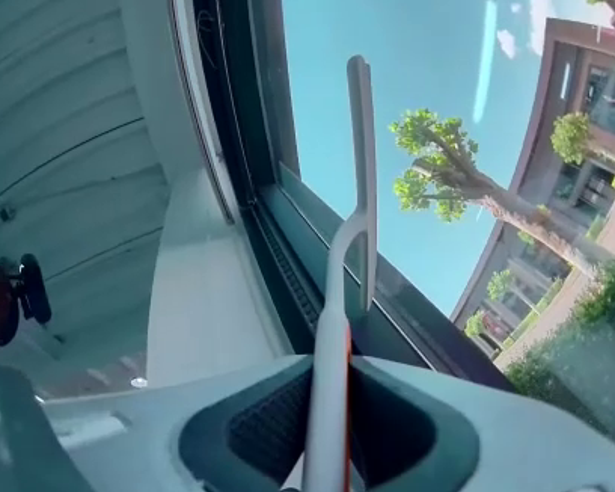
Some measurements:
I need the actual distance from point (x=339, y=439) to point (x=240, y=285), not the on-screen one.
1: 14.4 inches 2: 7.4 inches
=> 1
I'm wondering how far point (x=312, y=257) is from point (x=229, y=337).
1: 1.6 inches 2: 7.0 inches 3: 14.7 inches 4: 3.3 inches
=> 2
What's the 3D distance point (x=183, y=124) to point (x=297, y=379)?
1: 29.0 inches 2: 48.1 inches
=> 2
